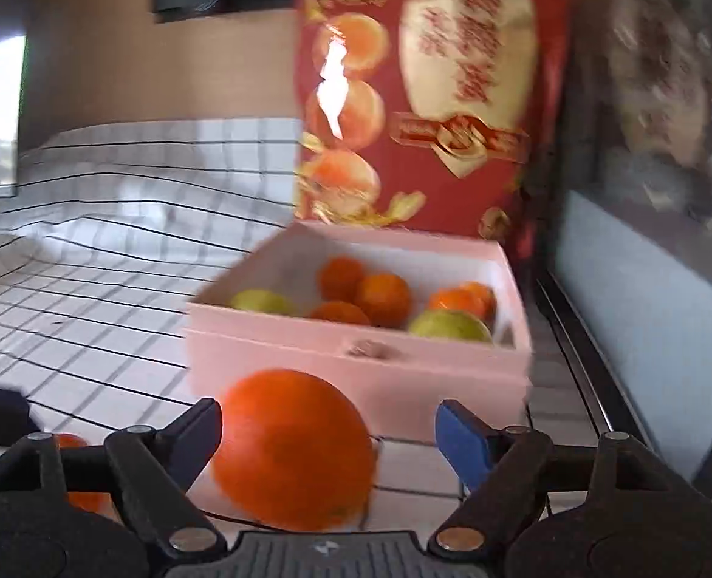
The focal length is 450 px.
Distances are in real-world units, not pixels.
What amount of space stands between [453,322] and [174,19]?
0.519 metres

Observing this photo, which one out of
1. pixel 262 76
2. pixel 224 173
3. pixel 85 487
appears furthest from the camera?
pixel 224 173

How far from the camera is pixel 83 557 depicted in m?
0.043

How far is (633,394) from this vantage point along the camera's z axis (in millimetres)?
216

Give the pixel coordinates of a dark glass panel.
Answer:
[675, 144]

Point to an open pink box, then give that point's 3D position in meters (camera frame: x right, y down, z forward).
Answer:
[359, 361], at (0.002, 0.038, 0.233)

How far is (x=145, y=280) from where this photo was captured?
44.0 centimetres

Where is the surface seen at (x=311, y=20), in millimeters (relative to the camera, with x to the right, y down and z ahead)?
(-41, -272, 399)

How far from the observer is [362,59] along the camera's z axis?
1.255 ft

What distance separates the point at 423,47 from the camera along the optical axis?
1.174 feet

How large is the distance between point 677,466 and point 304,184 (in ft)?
1.364

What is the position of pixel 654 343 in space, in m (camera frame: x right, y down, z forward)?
(0.160, 0.027, 0.203)

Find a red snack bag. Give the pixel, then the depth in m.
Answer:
(429, 84), 0.365 m

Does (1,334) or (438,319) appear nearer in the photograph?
(438,319)

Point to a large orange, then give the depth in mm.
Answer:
(295, 449), 160 mm

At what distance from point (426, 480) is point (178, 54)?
1.834 ft

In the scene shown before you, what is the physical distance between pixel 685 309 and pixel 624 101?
0.260 metres

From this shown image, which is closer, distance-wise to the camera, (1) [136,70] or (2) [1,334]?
(2) [1,334]

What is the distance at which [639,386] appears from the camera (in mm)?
211

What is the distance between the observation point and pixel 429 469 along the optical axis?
0.740 ft

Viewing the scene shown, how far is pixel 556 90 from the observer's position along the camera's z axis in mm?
343
